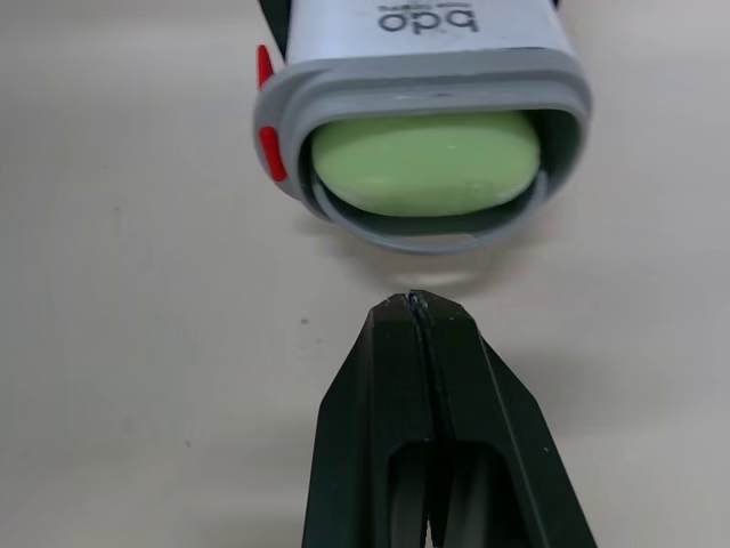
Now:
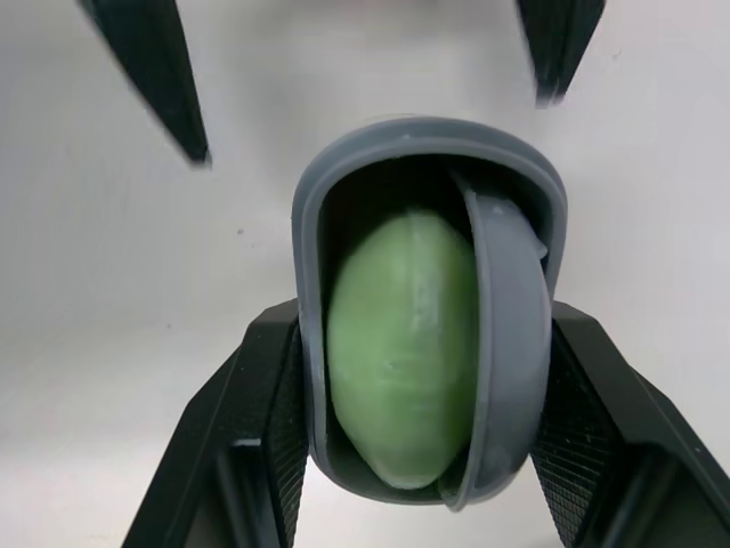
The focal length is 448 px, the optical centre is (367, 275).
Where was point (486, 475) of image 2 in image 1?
on the gripper
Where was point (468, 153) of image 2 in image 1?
on the gripper
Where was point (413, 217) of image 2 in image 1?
moved
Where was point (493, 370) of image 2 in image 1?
moved
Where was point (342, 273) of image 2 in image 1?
moved
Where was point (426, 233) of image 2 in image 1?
moved
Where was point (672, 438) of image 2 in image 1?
on the gripper
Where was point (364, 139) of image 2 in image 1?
moved
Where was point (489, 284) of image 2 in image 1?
moved
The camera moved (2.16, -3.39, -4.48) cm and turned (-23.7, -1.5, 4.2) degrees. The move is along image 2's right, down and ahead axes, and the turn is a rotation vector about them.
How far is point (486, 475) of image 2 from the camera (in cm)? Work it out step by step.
Same point in image 1: it moves with the camera, so can't triangulate
Estimated depth ≈ 6.2 cm
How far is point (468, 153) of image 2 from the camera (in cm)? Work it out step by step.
Same point in image 1: it moves with the camera, so can't triangulate
Estimated depth ≈ 6.0 cm
